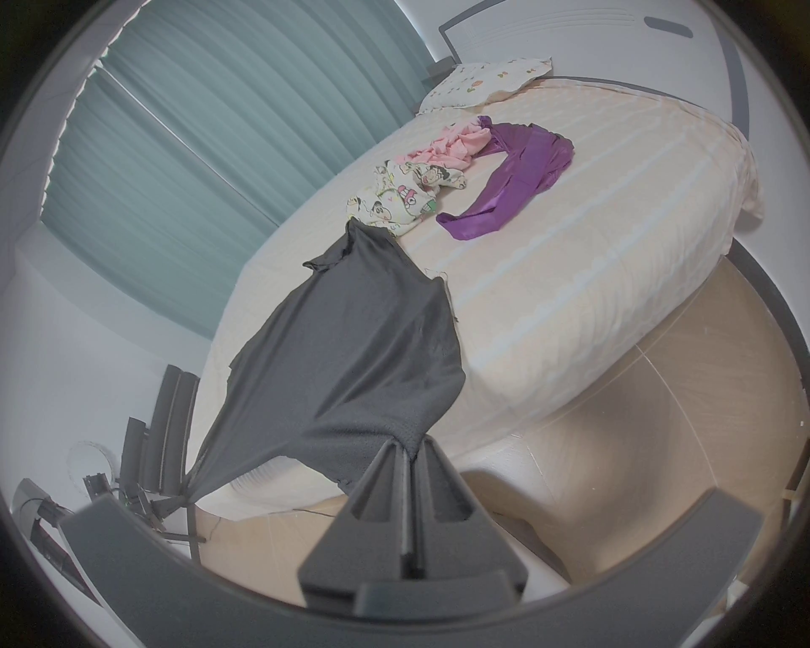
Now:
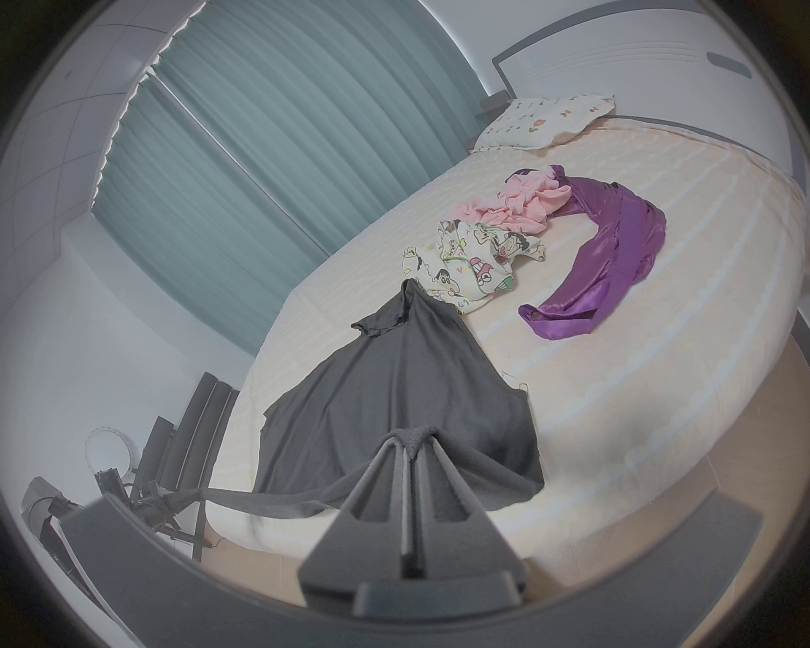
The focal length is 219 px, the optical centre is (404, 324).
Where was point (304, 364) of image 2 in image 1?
[262, 317]
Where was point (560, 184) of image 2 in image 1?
[482, 128]
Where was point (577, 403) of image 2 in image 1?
[488, 278]
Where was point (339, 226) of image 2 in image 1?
[287, 195]
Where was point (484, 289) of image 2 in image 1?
[411, 211]
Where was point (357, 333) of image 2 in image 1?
[309, 272]
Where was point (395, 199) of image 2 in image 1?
[341, 163]
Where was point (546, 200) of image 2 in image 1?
[468, 141]
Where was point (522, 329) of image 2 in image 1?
[443, 237]
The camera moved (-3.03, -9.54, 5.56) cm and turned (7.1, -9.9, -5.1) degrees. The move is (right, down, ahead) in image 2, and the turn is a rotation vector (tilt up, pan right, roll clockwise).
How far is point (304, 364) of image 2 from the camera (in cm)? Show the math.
Match in image 1: (262, 317)
Lens distortion: too large to triangulate
Estimated depth ≈ 60.3 cm
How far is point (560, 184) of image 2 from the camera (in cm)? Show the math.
Match in image 1: (482, 128)
Lens distortion: too large to triangulate
Estimated depth ≈ 34.0 cm
